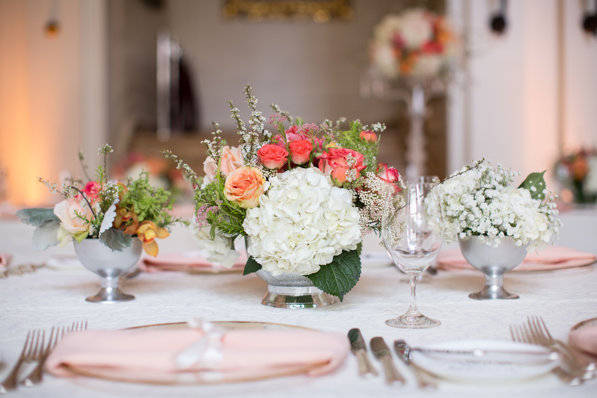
Operator: Kindly provide the distance between the wine glass seen at (412,238) and the gold-rimmed charger plate seen at (198,375). Answer in millimetres. Tell me briefly.
Robot: The distance is about 362 mm.
Operator: What is the direct line distance between the blush pink table linen seen at (177,340) and the spot at (502,183) (millimetres)? Tell me briefly.
Robot: They're about 613 mm apart.
Operator: What distance separates the blush pink table linen seen at (177,340) from the camera (millimetres)? Tell me briefly.
Robot: Roughly 928 mm from the viewpoint.
Operator: I'm trying to tell which is farther from the camera, the wine glass seen at (412,238) or the gold-rimmed charger plate seen at (198,375). Tell me briefly.
Robot: The wine glass lies farther out.
Operator: the depth at the silver footed vase seen at (292,291) (millimetres)? Tell me briefly.
Robot: Looks like 1221 mm.
Operator: What distance separates the spot at (435,219) from the camera (millimetres)? Tell me briefly.
Robot: About 1072 mm.
